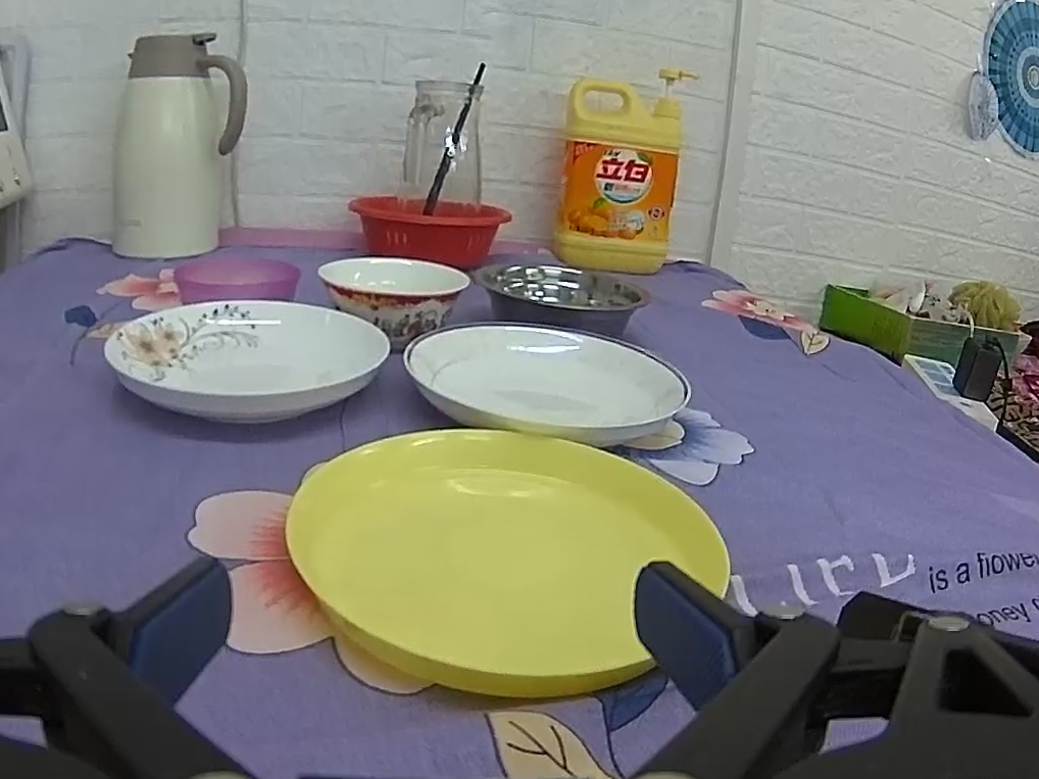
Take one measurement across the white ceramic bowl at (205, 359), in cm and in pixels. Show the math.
Real size ≈ 16.7 cm
Edges: (108, 362), (383, 362)
Apparent size = 383 - 108 = 275 px
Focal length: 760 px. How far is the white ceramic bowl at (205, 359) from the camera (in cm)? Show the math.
Depth = focal length × real size / apparent size = 760 × 16.7 / 275 = 46.2 cm
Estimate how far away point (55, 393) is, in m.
0.42
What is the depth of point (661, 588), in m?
0.13
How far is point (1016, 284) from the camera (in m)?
1.14
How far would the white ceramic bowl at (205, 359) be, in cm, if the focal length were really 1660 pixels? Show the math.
Depth = focal length × real size / apparent size = 1660 × 16.7 / 275 = 100.8 cm
